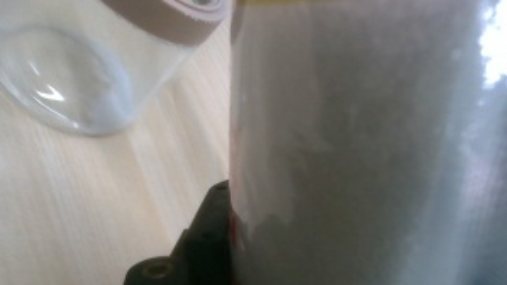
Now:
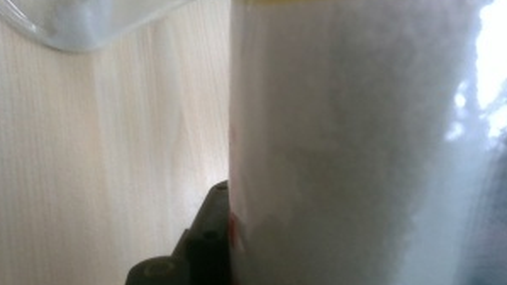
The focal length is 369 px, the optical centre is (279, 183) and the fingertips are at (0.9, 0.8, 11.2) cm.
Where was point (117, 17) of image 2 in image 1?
[138, 90]
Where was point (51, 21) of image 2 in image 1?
[86, 113]
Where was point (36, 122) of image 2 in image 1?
[94, 202]
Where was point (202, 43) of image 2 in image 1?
[219, 88]
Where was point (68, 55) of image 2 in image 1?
[107, 137]
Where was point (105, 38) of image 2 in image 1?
[132, 111]
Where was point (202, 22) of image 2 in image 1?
[214, 70]
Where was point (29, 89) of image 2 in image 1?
[82, 175]
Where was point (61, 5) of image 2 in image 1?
[91, 98]
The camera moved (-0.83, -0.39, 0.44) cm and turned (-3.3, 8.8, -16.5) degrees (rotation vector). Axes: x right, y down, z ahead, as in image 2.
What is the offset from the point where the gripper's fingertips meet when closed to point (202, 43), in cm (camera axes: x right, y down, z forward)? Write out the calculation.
Same point in image 1: (219, 88)
Lens distortion: small
With the camera's turn undone = (219, 88) rotated by (3.3, -8.8, 16.5) degrees = (193, 40)
Parallax in x = 193 - 202 = -9 px, too small to triangulate
Depth ~ 29.3 cm
Right of the camera = (x - centre x) * depth / focal length = (202 - 279) * 29.3 / 369 = -6.1 cm
Down from the camera = (y - centre y) * depth / focal length = (43 - 183) * 29.3 / 369 = -11.1 cm
From the fingertips = (right, down, depth) - fingertips = (-6.1, -11.1, 29.3) - (0.9, 0.8, 11.2) = (-7.0, -11.9, 18.1) cm
Between the fingers? no
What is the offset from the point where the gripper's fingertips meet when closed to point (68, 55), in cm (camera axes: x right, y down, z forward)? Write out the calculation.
Same point in image 1: (107, 137)
Lens distortion: small
With the camera's turn undone = (107, 137) rotated by (3.3, -8.8, 16.5) degrees = (56, 50)
Parallax in x = 56 - 68 = -12 px
Pixels from centre = 56 - 279 = -223 px
Depth = (focal length * move right - pixels from centre * move ahead) / parallax = (369 * (-0.83) - (-223) * 0.44) / (-12) = (-306.27 - (-98.12)) / (-12) = -208.15 / (-12) = 17.3 cm
Right of the camera = (x - centre x) * depth / focal length = (68 - 279) * 17.3 / 369 = -9.9 cm
Down from the camera = (y - centre y) * depth / focal length = (55 - 183) * 17.3 / 369 = -6.0 cm
From the fingertips = (right, down, depth) - fingertips = (-9.9, -6.0, 17.3) - (0.9, 0.8, 11.2) = (-10.8, -6.8, 6.1) cm
Between the fingers? no
